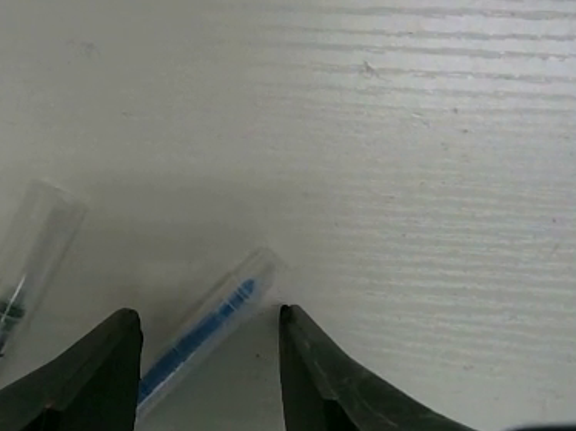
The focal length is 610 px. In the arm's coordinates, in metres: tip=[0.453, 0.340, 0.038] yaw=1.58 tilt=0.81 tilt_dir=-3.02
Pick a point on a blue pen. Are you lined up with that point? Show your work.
Blue pen: pixel (228, 296)
Going straight down, the gripper lands at: (212, 316)
Error right in the image ≈ 0.004 m
Error up in the image ≈ 0.005 m
Image right, in the arm's axes = (cos(yaw), sin(yaw)) = (cos(1.58), sin(1.58)) = (-0.009, 1.000)
Image up, in the arm's axes = (-sin(yaw), cos(yaw)) = (-1.000, -0.009)
Move = error right × image right + error up × image up = 0.004 × (-0.009, 1.000) + 0.005 × (-1.000, -0.009) = (-0.005, 0.004) m
New position = tip + move = (0.453, 0.340) + (-0.005, 0.004) = (0.448, 0.344) m
Distance to move = √((-0.005)² + 0.004²) = 0.006 m
Lined up (within 0.02 m)? 0.006 < 0.02, so yes
